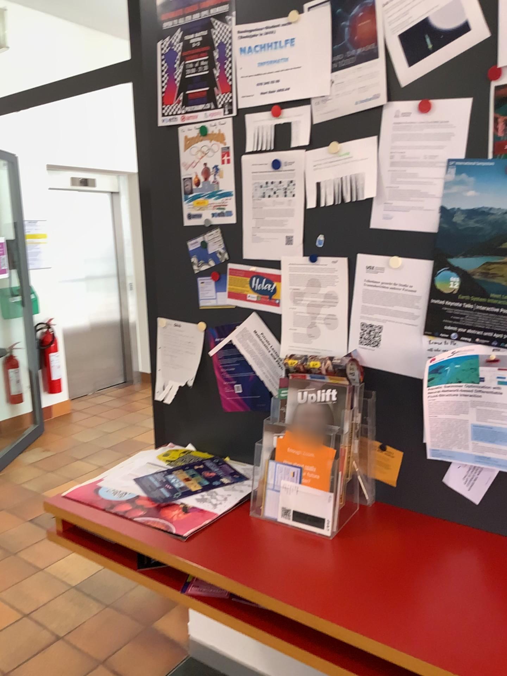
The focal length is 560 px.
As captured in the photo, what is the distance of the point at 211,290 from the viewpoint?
1790 millimetres

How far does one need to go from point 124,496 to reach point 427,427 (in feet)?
2.79

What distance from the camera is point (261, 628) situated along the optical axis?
48.3 inches

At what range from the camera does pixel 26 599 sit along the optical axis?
2557mm

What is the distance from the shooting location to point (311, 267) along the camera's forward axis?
5.12ft

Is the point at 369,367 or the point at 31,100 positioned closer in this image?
the point at 369,367

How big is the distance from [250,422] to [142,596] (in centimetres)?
130

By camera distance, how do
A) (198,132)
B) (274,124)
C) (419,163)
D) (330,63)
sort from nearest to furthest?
(419,163) → (330,63) → (274,124) → (198,132)

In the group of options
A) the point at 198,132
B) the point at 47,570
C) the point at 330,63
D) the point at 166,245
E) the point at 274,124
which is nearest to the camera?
the point at 330,63

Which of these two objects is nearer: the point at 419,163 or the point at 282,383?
the point at 419,163

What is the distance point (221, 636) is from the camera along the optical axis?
212 cm

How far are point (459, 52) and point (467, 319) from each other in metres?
0.59

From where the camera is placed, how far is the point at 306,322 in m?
1.61

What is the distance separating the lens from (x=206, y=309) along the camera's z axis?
182 cm

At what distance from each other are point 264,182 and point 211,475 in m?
0.88

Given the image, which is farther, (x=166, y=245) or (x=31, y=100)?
(x=31, y=100)

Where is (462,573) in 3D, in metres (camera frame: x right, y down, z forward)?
(0.45, 0.52, 1.20)

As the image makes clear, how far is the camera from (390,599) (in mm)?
1124

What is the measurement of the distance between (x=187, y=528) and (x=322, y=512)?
1.12ft

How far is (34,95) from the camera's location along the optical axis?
281 centimetres

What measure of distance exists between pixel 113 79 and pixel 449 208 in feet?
5.87

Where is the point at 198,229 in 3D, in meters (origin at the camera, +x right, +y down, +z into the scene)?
(-0.17, -0.32, 1.79)

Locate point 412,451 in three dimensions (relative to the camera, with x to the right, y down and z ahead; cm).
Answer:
(42, 32, 147)
